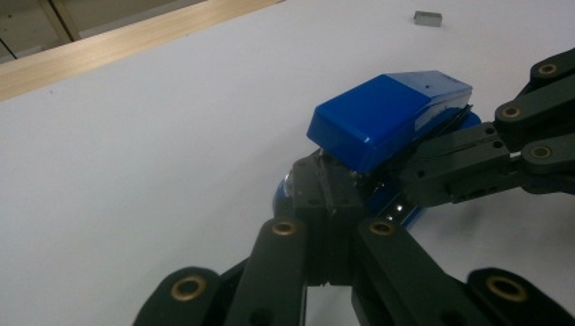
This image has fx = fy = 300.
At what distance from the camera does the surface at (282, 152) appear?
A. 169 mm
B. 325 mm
A. 169 mm
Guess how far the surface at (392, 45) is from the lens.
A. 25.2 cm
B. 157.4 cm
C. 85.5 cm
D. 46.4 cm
A. 25.2 cm
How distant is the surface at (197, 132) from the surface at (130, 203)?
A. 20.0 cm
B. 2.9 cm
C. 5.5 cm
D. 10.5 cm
C. 5.5 cm
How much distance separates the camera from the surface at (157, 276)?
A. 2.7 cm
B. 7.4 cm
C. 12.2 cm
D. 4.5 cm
C. 12.2 cm
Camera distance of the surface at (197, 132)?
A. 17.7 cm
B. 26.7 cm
A. 17.7 cm
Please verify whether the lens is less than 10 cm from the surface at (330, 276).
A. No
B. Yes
B. Yes
